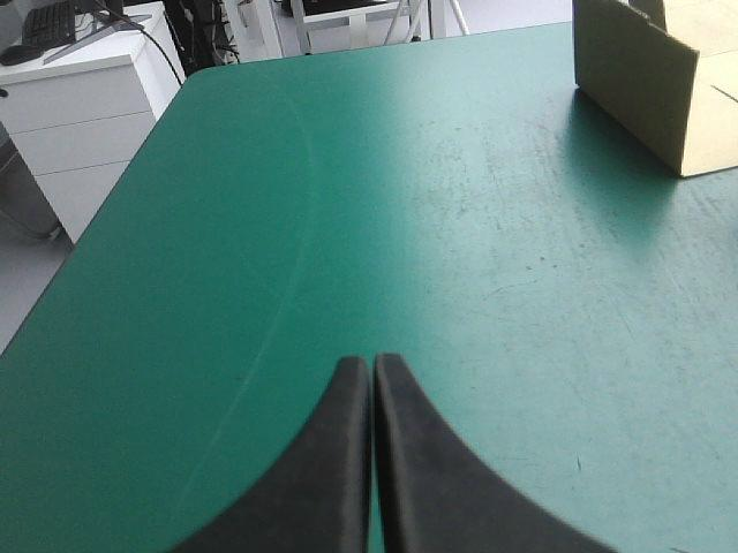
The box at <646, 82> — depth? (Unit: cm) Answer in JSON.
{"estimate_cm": 45}
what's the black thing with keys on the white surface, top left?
a computer keyboard
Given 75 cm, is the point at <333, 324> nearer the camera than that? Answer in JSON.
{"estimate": true}
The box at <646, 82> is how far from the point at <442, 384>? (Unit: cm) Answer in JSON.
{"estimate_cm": 30}
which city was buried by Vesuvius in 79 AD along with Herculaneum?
Pompeii
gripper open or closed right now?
It looks closed, with the two dark fingers almost touching.
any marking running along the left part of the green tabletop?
a faint, pale curved line
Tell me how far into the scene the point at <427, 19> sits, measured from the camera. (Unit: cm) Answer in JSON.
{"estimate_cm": 241}
